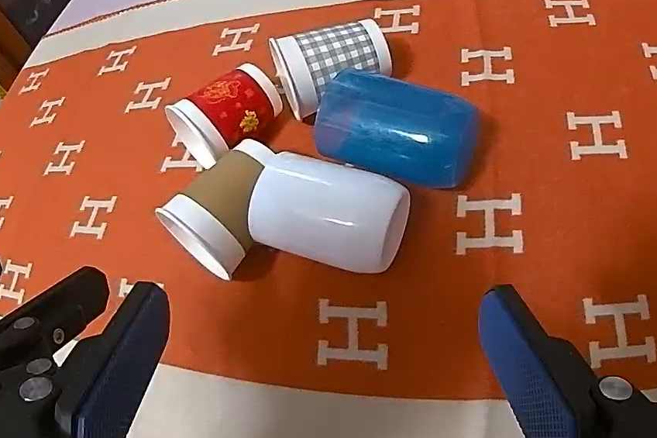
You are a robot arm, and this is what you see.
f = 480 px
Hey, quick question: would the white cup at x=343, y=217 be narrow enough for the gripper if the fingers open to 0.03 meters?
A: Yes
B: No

B: No

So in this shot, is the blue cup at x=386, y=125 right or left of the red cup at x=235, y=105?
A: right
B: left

A: right

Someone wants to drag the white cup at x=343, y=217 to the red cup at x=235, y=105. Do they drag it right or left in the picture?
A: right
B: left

B: left

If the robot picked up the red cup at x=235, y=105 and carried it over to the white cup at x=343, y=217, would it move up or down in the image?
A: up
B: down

B: down

